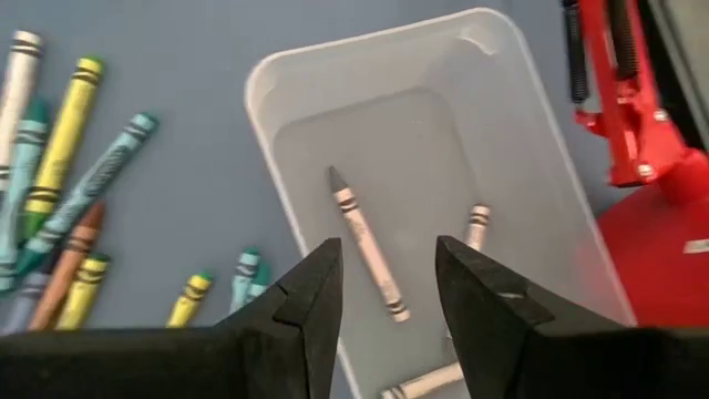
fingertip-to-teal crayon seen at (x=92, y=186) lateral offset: left 13.6 cm
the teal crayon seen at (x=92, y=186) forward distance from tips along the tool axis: 6.7 cm
